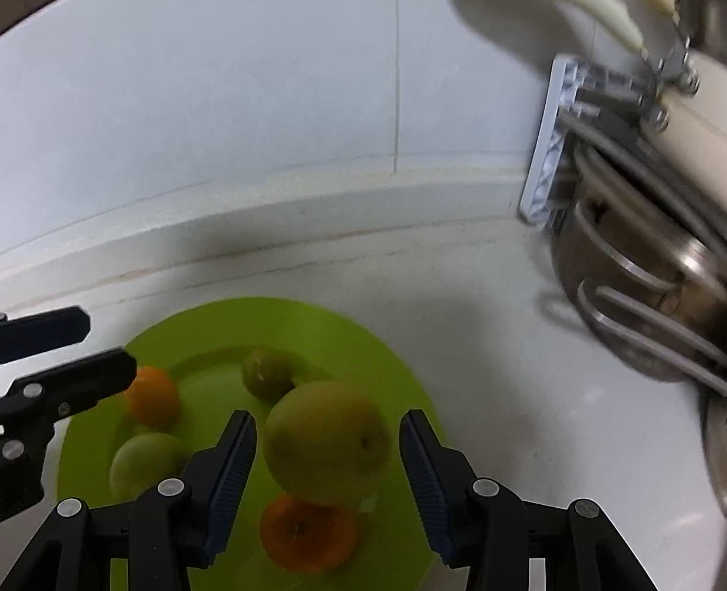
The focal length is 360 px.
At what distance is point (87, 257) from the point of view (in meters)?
0.246

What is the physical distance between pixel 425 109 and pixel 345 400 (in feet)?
0.786

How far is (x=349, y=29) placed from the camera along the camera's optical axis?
196mm

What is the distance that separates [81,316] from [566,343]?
30.0cm

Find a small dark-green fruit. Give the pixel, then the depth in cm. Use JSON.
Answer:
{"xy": [267, 374], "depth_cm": 18.5}

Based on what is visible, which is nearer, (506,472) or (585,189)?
(506,472)

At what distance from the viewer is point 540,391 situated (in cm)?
20.8

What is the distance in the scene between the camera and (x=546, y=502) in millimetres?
159

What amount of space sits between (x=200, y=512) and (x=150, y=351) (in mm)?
173

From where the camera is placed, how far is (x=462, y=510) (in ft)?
0.218

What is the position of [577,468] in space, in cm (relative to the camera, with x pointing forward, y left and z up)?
(17.1, -13.1, -9.9)

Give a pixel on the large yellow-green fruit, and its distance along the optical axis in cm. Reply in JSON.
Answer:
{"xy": [327, 442], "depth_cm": 9.2}

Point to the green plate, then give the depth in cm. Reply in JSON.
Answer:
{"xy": [383, 374], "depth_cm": 19.5}

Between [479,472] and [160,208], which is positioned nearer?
[479,472]

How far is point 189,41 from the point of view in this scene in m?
0.173

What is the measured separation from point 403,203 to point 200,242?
0.562 ft

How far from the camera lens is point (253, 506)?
0.155 m

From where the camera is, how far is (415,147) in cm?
27.7

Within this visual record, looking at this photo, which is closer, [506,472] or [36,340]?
[36,340]

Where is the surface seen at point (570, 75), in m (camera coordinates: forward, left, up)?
(0.204, -0.161, 0.168)
